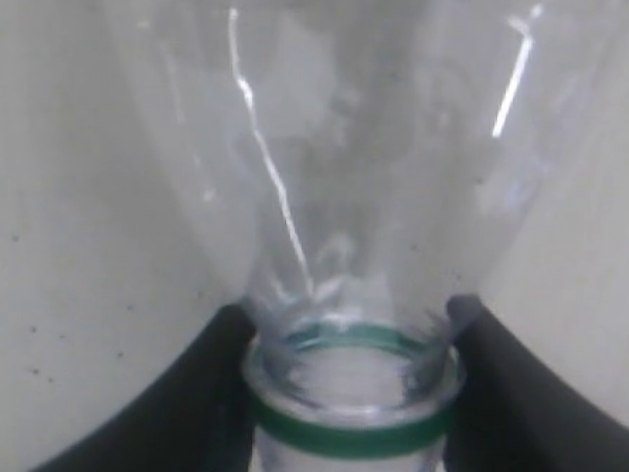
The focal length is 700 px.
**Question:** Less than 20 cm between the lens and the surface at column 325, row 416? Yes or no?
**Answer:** Yes

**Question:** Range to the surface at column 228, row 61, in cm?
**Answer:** 11.5 cm

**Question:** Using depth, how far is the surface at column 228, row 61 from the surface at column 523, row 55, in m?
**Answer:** 0.049 m

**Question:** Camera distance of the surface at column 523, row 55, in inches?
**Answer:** 4.6 in

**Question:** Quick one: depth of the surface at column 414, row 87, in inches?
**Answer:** 4.6 in

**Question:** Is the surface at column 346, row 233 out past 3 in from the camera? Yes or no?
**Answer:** Yes

